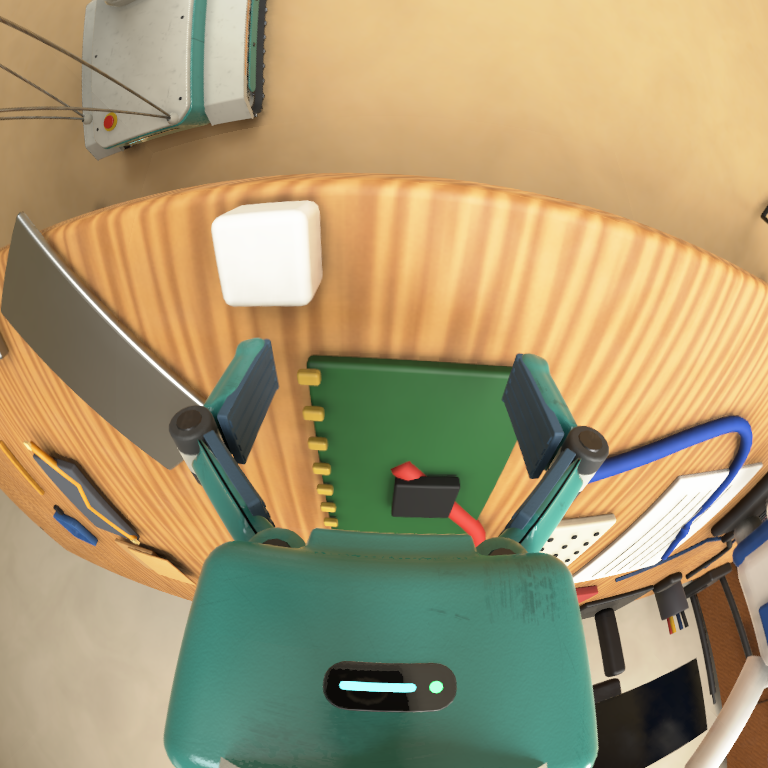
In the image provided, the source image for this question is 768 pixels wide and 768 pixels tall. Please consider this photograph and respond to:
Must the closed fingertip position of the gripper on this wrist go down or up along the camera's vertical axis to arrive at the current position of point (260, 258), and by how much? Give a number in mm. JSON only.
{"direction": "up", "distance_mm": 41}

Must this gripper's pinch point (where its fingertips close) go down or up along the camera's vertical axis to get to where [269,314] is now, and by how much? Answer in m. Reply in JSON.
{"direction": "up", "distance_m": 0.029}

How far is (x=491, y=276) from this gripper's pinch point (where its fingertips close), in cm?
6.5

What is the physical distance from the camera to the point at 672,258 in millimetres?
130

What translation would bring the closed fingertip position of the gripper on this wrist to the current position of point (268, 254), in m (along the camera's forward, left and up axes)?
(-0.020, 0.047, 0.042)

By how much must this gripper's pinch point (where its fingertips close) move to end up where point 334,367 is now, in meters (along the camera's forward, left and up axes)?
(0.038, 0.029, 0.002)

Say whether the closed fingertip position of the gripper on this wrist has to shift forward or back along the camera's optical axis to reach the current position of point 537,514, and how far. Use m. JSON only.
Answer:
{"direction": "back", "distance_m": 0.063}

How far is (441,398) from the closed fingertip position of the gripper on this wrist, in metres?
0.058

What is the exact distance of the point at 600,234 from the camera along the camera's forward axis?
129 millimetres

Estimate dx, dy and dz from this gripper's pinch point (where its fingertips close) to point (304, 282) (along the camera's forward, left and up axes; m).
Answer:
(-0.011, 0.034, 0.033)

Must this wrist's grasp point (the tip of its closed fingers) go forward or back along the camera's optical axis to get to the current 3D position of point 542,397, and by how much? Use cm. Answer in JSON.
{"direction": "back", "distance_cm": 2.9}

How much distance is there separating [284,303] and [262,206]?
0.137 feet

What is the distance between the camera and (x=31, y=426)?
255mm

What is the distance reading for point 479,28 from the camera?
0.471 metres

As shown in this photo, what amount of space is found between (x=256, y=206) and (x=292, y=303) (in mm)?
44

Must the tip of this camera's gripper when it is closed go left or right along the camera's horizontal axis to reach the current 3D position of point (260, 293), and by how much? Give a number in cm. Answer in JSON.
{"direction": "left", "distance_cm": 5.3}

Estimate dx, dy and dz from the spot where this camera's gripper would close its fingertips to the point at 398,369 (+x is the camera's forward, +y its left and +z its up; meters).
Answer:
(0.038, -0.004, 0.001)

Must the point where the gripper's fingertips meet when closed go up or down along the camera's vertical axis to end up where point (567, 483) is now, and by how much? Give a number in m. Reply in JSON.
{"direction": "down", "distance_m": 0.034}

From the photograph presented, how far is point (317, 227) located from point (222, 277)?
0.143 feet

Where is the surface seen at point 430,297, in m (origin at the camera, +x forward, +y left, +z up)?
(0.158, -0.022, 0.041)
